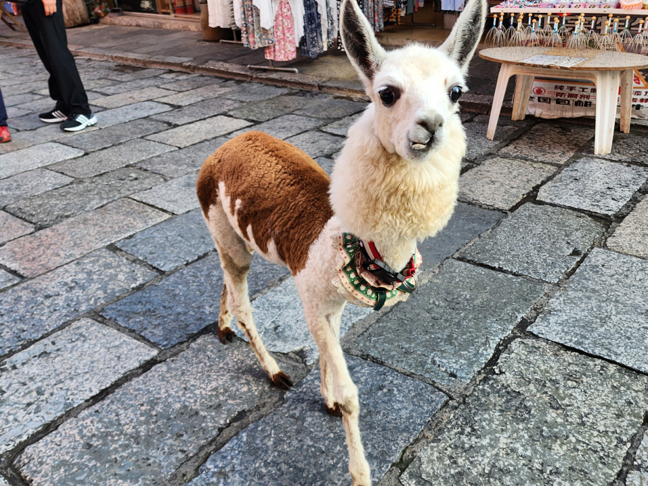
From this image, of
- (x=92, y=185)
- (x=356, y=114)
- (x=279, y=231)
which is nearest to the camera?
(x=279, y=231)

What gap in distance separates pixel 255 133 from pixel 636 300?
1.90 m

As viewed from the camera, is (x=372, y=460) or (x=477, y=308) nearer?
(x=372, y=460)

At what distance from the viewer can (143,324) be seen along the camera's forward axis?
8.65ft

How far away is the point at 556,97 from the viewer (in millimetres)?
4938

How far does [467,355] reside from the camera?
233cm

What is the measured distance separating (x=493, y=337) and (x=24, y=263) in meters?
2.56

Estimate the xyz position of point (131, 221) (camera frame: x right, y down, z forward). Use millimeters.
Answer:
(-1237, -142, 3628)

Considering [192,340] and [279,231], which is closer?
[279,231]

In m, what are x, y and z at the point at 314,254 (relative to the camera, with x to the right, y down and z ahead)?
(-0.03, 0.03, 1.65)

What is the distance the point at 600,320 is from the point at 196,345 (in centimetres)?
179

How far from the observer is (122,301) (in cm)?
282

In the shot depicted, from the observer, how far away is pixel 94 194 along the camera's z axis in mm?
4050

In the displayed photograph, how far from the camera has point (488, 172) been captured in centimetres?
407

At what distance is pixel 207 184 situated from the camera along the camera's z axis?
2074mm

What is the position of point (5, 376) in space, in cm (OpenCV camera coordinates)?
(-131, 55, 234)

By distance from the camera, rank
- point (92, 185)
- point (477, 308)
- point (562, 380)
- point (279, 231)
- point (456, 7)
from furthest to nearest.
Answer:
point (456, 7) > point (92, 185) > point (477, 308) > point (562, 380) > point (279, 231)

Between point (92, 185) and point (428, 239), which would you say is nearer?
point (428, 239)

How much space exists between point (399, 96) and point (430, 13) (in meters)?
8.46

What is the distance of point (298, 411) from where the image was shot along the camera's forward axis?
6.90 ft

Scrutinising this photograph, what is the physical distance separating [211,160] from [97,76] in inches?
250

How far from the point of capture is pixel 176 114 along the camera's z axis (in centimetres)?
574

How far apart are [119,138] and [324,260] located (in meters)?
4.14
